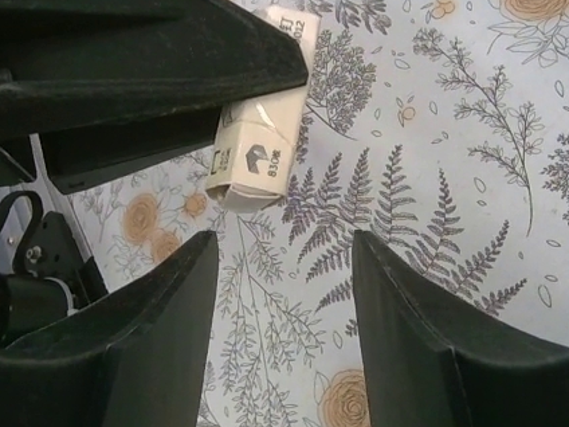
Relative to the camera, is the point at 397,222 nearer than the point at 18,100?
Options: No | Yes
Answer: No
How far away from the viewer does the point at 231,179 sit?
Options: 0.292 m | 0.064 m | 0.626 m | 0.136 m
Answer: 0.136 m
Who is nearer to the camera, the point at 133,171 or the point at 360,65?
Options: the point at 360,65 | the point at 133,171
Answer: the point at 133,171
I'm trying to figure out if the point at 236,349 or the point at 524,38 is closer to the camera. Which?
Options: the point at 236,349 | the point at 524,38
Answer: the point at 524,38
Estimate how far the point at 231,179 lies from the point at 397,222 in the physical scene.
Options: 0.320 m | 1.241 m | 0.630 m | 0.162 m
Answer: 0.162 m
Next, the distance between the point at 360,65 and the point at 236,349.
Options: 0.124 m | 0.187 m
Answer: 0.187 m
